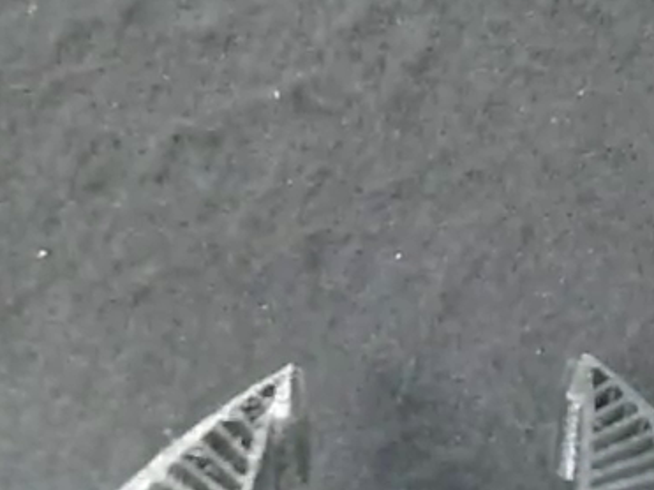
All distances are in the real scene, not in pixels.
How far off is point (143, 143) from point (564, 238)? Tell me briefly.

8 cm or so.

For this image, determine the depth of point (610, 124). Tell me briefly.

I'd estimate 15 cm.

how far away is point (74, 319) from the camera in this shot
Tell me briefly.

Around 15 cm.

Could you work out the distance between point (117, 439) and point (74, 319)? Tell me briefly.

Roughly 2 cm.

How far are point (90, 325) and point (610, 124) from each other? Tell me briefly.

Straight line: 10 cm.

Where along the depth axis is point (143, 143), counting from the camera? Tell me briefly.

I'd estimate 15 cm.

